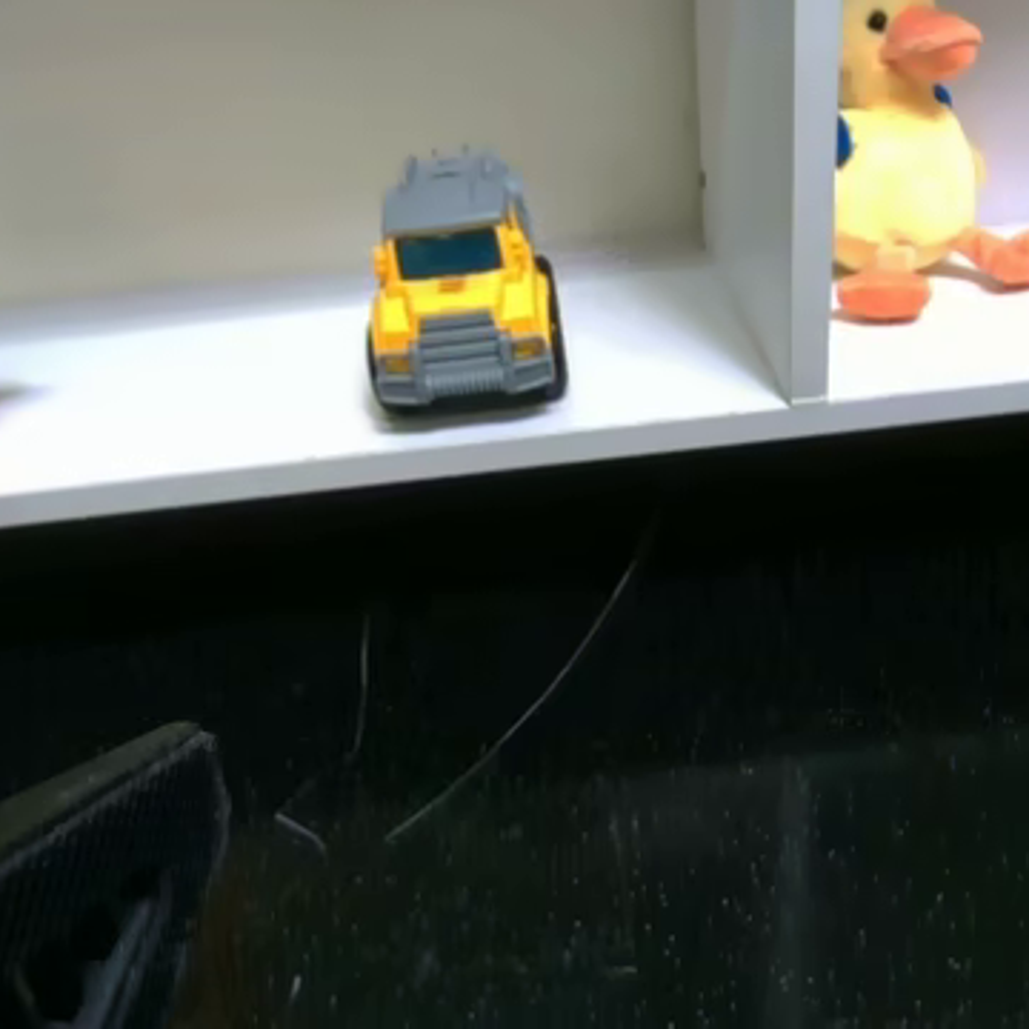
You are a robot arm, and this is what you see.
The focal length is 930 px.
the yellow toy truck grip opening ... 5.4 centimetres
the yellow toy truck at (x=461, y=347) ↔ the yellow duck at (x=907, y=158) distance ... 18.4 centimetres
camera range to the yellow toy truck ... 28.3 centimetres
